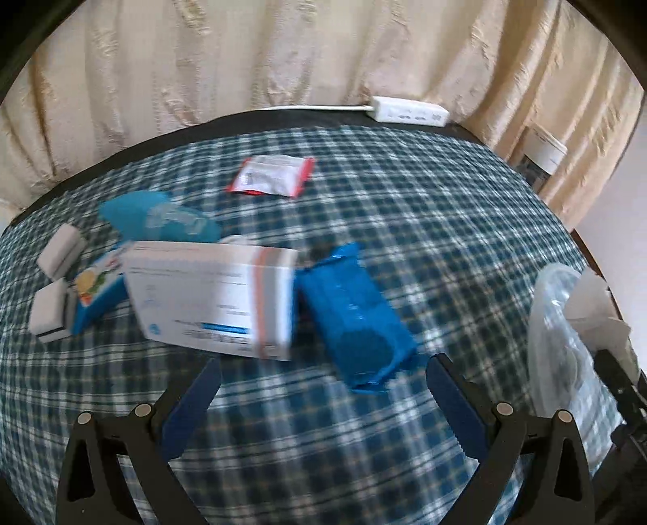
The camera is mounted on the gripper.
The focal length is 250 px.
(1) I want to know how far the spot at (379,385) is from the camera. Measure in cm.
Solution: It's 13.6 cm away.
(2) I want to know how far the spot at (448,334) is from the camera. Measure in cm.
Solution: It's 16.7 cm away.
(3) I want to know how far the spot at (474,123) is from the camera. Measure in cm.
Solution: It's 42.1 cm away.
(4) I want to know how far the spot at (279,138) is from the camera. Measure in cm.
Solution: It's 29.9 cm away.
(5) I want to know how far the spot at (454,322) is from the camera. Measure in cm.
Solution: It's 17.3 cm away.
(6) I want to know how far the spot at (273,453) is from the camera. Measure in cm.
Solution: It's 11.7 cm away.
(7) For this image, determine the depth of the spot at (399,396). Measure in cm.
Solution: It's about 14.2 cm away.
